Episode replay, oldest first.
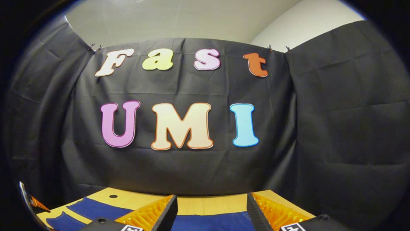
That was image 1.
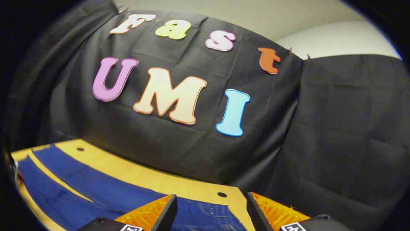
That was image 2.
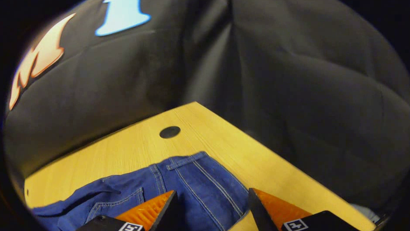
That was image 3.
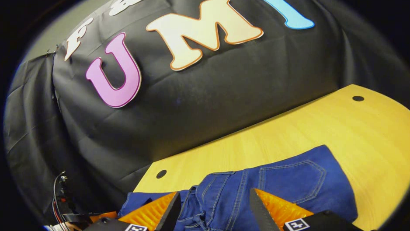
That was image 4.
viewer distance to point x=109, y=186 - 0.741 metres.
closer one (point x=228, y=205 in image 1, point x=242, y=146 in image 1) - Point x=228, y=205 in image 1.
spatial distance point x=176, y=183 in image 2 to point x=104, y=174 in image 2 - 0.382 metres.
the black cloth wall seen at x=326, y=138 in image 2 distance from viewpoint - 0.609 metres.
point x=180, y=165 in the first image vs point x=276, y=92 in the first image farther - Point x=276, y=92 in the first image.
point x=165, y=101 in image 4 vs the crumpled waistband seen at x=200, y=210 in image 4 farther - Point x=165, y=101 in image 4.
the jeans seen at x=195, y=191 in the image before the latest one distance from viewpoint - 0.163 metres.
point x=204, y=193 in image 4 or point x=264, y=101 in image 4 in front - Point x=204, y=193 in image 4.
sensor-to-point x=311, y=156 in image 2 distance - 0.665 metres.
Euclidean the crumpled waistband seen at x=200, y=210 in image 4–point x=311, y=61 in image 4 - 0.654 metres.
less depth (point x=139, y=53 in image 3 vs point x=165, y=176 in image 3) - Point x=165, y=176 in image 3.
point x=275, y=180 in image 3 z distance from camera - 0.177 metres.
